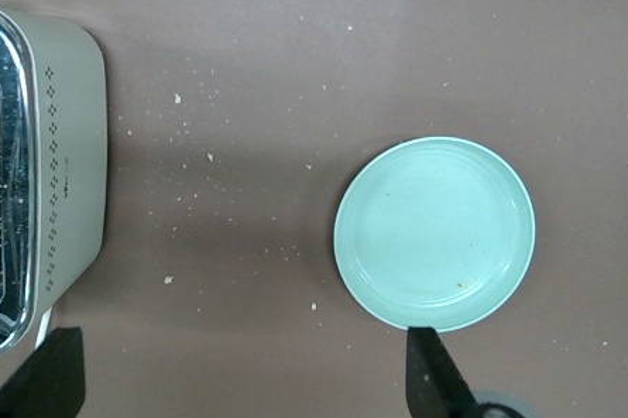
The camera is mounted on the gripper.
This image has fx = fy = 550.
[INFO] sideways and up-down gripper shift to the toaster at (x=38, y=168): left by 0.154 m and up by 0.019 m
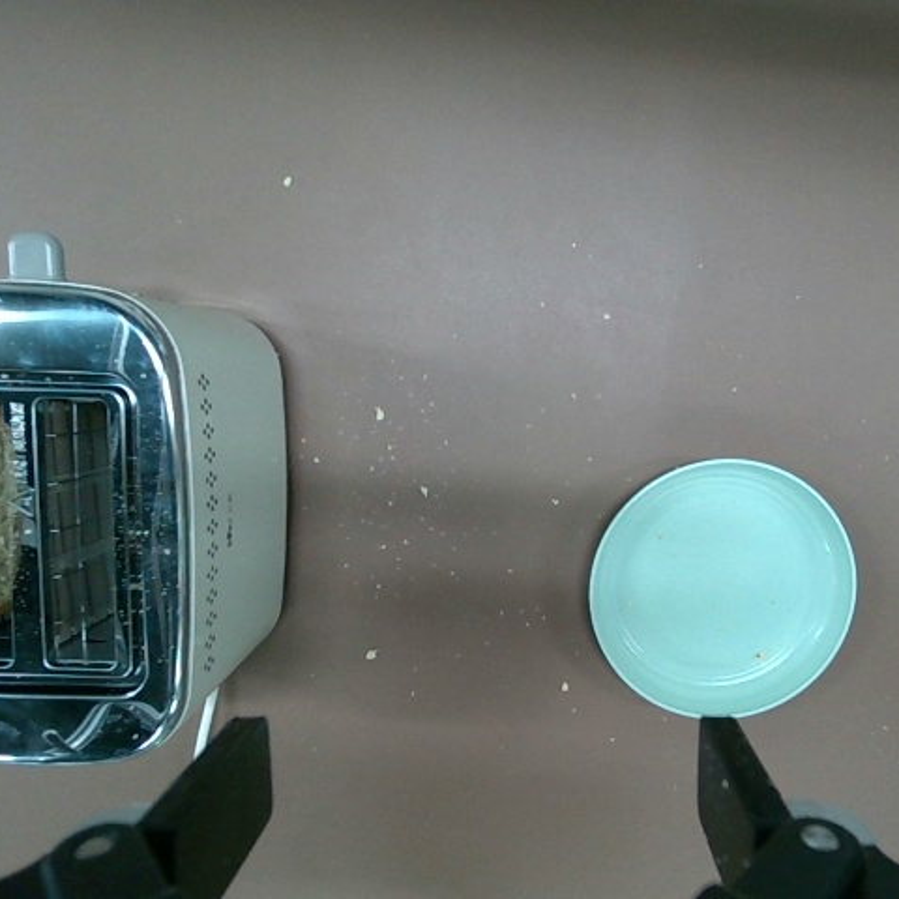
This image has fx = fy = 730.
[INFO] sideways and up-down gripper shift to the toaster at (x=210, y=506): left by 0.164 m and up by 0.016 m
